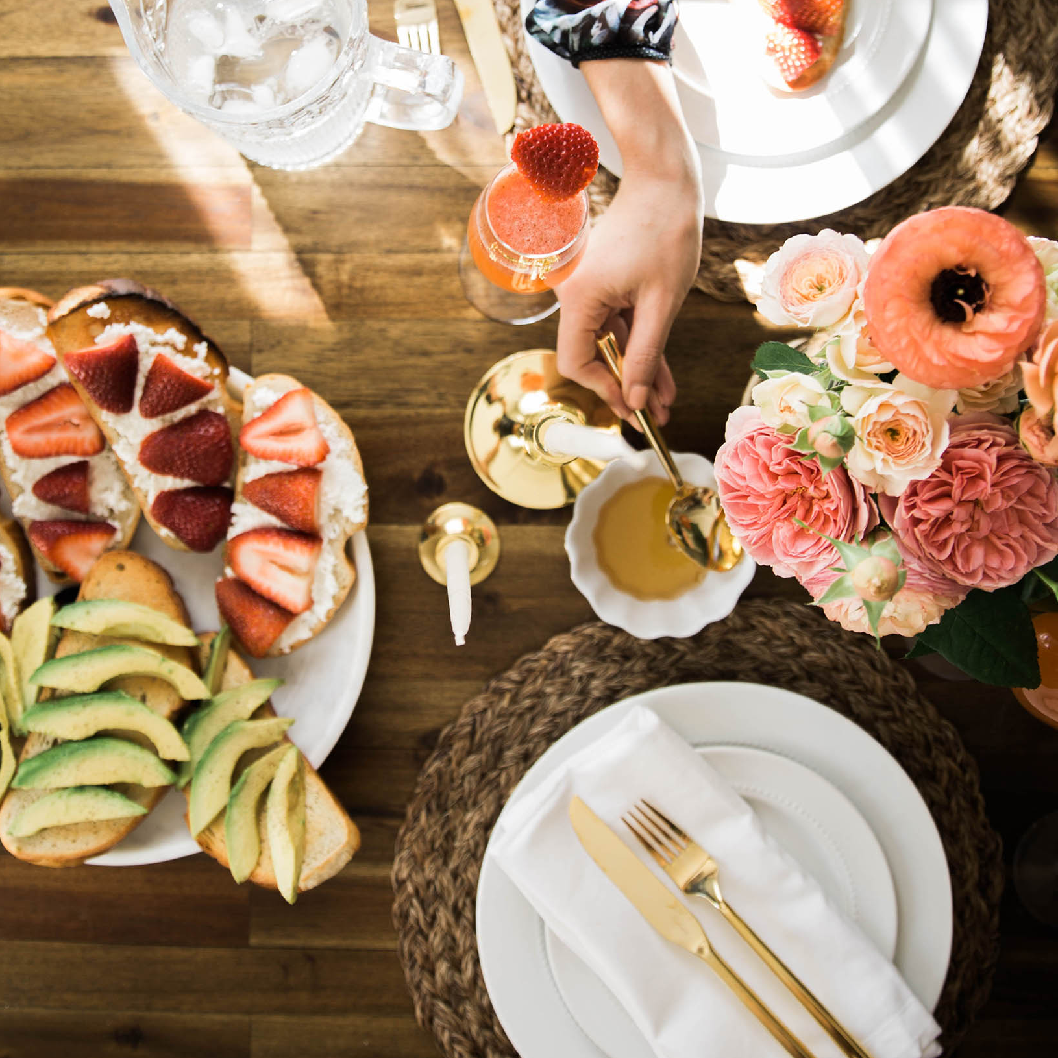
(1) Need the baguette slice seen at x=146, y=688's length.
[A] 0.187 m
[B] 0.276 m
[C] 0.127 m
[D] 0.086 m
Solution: A
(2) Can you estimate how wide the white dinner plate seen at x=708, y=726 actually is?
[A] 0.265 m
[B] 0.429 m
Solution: A
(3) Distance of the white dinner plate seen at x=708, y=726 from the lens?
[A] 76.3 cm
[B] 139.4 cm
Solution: A
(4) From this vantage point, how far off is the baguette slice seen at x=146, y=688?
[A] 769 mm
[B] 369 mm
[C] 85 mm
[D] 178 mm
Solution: A
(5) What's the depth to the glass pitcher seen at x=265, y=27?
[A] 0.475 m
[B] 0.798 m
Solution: B
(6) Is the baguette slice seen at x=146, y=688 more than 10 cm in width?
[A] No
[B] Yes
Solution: A
